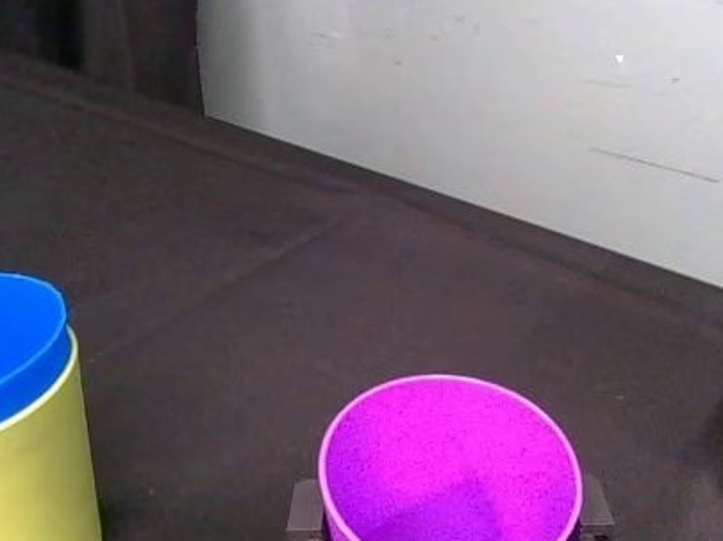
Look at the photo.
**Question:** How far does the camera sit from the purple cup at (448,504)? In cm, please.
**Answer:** 19.3

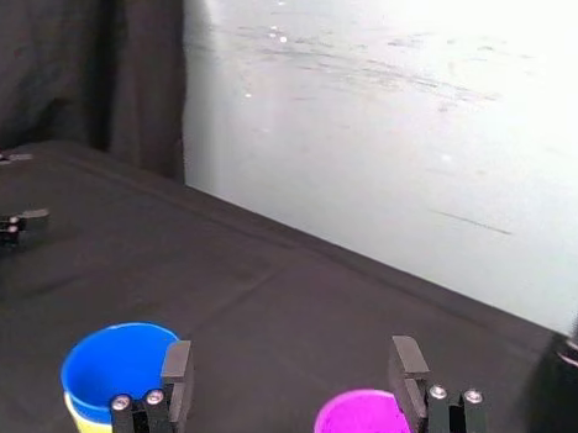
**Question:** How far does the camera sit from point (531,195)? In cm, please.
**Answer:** 66.3

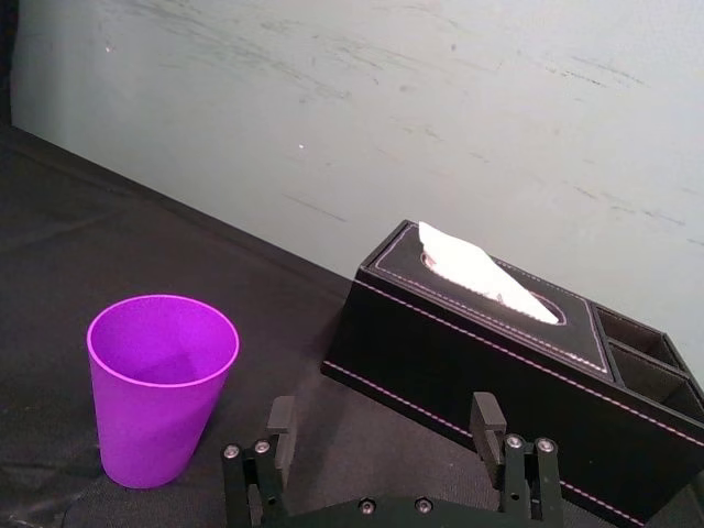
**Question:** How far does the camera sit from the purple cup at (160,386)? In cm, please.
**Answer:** 17.0

